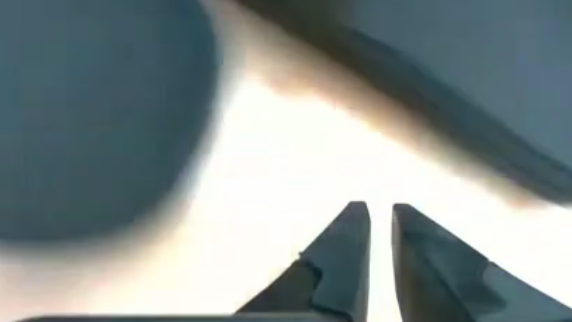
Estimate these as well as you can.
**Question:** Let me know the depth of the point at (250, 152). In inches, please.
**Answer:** About 5.6 in from the camera.

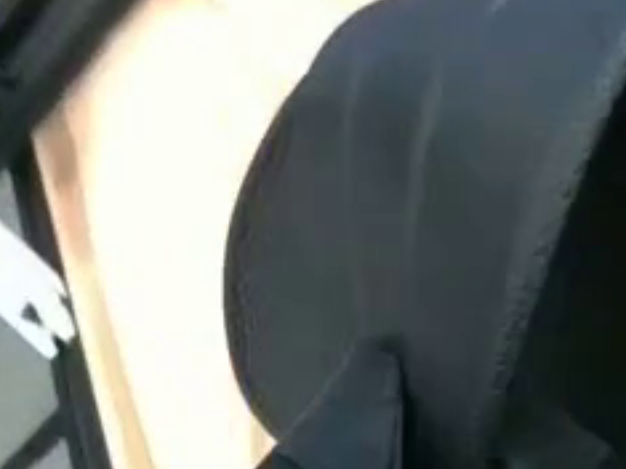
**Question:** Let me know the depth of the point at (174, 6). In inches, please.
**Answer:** About 14.3 in from the camera.

